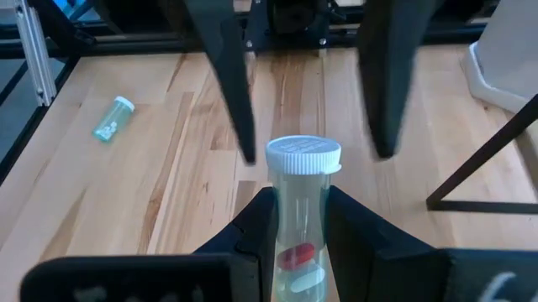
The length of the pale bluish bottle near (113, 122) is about 6 cm.
